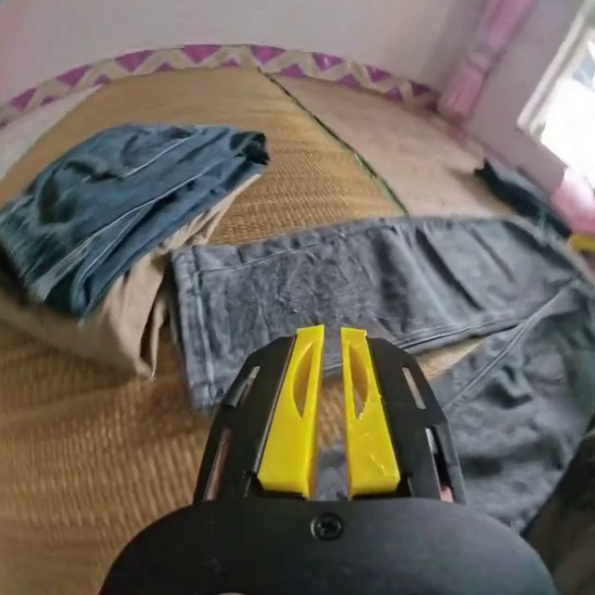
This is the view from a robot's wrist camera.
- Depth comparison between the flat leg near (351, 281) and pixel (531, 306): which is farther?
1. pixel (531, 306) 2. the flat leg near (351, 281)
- 1
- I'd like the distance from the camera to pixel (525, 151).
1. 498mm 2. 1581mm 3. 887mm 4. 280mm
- 2
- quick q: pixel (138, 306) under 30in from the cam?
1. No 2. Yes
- 2
